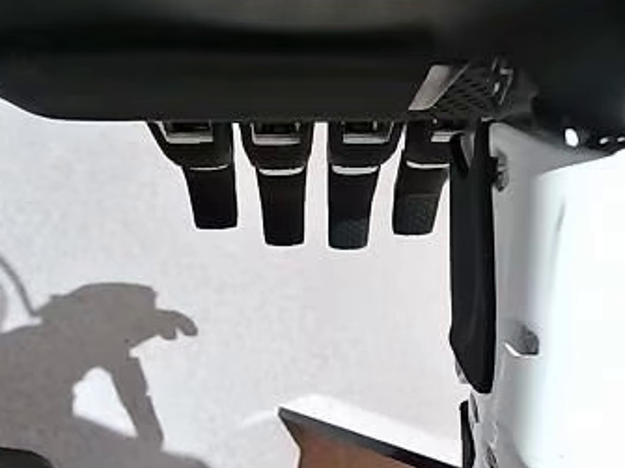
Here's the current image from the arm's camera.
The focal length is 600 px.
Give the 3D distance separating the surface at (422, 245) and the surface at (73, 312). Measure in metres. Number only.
0.403

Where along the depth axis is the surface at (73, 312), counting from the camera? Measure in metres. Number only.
0.551

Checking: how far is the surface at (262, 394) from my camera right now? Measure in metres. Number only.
0.599

